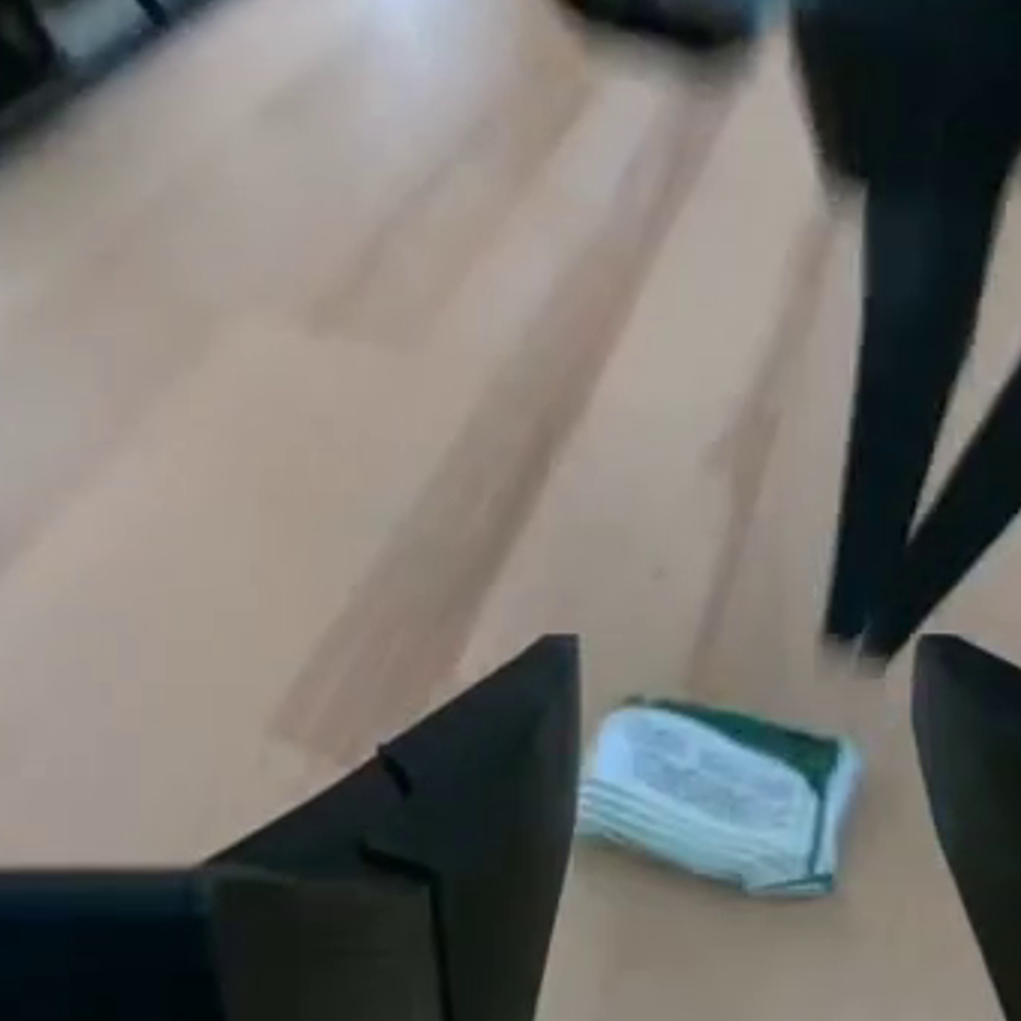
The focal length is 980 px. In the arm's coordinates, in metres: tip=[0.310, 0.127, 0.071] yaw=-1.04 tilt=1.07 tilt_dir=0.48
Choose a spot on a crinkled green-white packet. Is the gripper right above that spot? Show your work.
Crinkled green-white packet: at (716, 788)
Going straight down, the gripper lands at: (666, 910)
Gap right in the picture ≈ 0.008 m
Gap up in the picture ≈ 0.017 m
Picture right, in the arm's axes = (cos(yaw), sin(yaw)) = (cos(-1.04), sin(-1.04)) = (0.506, -0.862)
Picture up, in the arm's axes = (-sin(yaw), cos(yaw)) = (0.862, 0.506)
Move = gap right × picture right + gap up × picture up = 0.008 × (0.506, -0.862) + 0.017 × (0.862, 0.506) = (0.019, 0.002) m
Goal = tip + move = (0.310, 0.127) + (0.019, 0.002) = (0.329, 0.129) m
Distance to move = √(0.019² + 0.002²) = 0.019 m
Lined up (within 0.02 m)? 0.019 < 0.02, so yes
